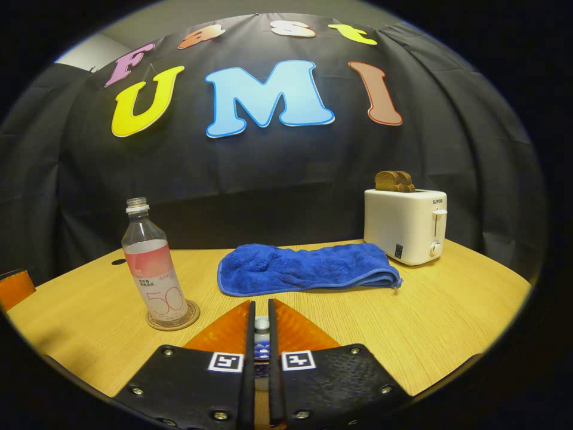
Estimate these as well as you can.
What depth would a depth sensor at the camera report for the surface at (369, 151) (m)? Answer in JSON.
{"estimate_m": 0.494}
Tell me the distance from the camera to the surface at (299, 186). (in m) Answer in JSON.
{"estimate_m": 0.490}
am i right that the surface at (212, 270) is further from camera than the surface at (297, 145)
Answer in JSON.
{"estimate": false}
